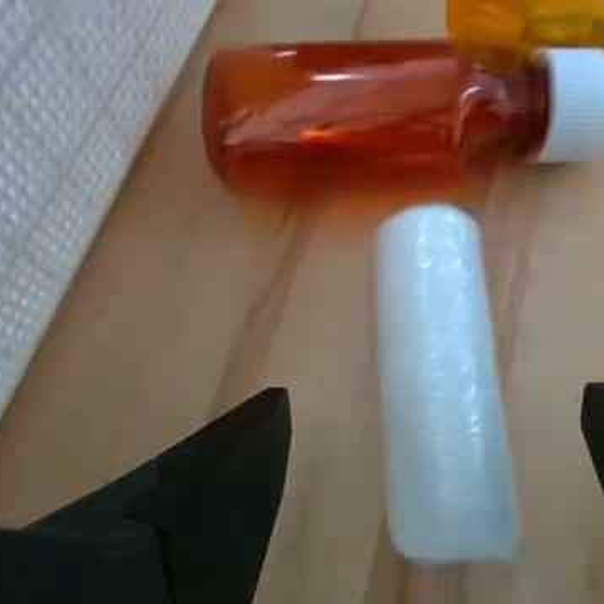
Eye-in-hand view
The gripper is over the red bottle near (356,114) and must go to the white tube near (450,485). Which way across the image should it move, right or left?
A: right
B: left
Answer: A
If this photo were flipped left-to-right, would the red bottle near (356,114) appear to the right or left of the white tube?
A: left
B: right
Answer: B
